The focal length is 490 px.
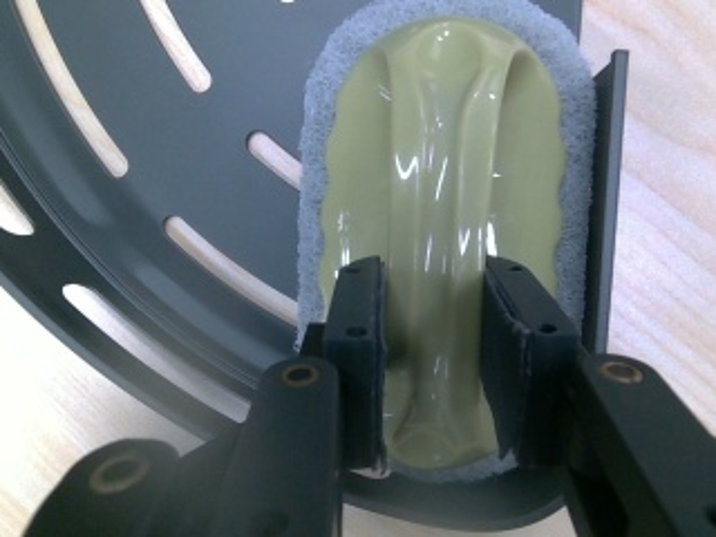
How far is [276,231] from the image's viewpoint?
6.46 inches

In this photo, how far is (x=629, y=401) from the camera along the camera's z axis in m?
0.061

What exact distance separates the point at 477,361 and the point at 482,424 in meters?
0.013

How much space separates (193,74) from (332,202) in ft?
0.262

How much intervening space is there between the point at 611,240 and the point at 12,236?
0.554ft

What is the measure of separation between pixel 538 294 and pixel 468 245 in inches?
0.67

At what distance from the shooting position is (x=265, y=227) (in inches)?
6.48

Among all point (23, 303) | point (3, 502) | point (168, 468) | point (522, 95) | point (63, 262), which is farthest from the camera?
point (3, 502)

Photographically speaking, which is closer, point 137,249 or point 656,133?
point 656,133

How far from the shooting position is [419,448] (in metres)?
0.096

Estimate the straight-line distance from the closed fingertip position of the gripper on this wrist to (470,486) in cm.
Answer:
5.1

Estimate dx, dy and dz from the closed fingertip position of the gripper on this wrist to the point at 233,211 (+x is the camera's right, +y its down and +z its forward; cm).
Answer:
(-5.7, -2.5, 5.4)

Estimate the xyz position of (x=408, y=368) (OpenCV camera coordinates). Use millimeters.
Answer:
(10, 20, 97)

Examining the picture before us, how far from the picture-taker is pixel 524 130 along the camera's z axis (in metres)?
0.109

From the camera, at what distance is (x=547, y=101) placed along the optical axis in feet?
0.358

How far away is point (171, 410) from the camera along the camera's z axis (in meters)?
0.140

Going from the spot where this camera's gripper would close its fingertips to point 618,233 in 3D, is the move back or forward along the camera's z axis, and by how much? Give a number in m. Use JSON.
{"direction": "forward", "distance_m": 0.039}

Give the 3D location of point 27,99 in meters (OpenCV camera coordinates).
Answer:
(-0.111, -0.057, 0.170)

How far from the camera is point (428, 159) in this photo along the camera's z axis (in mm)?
96

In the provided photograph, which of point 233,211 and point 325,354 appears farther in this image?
point 233,211

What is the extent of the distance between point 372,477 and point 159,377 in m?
0.068

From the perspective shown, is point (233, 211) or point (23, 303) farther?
point (233, 211)

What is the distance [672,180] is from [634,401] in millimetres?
116

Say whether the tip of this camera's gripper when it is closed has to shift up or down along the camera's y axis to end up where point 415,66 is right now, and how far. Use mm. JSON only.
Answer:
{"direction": "up", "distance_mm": 48}

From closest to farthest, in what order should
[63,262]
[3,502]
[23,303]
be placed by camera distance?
[23,303], [63,262], [3,502]

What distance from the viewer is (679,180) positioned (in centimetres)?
14.7

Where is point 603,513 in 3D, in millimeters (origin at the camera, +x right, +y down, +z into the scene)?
(33, 33, 63)
